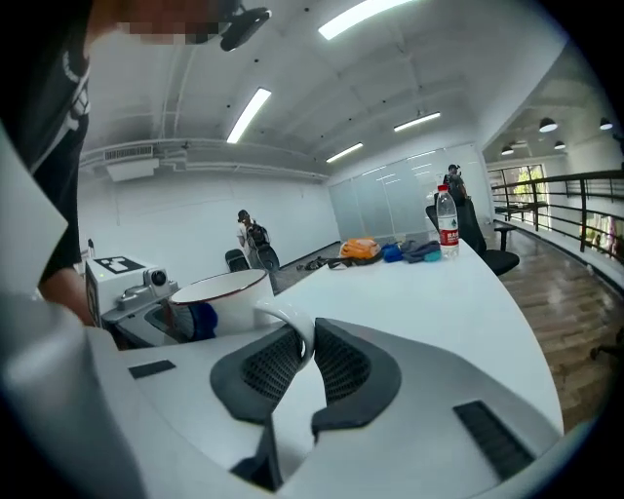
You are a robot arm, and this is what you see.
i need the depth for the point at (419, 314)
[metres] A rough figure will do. 0.2 m
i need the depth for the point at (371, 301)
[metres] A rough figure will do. 0.3 m
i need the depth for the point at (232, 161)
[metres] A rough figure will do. 3.1 m
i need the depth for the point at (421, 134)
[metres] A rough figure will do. 3.2 m
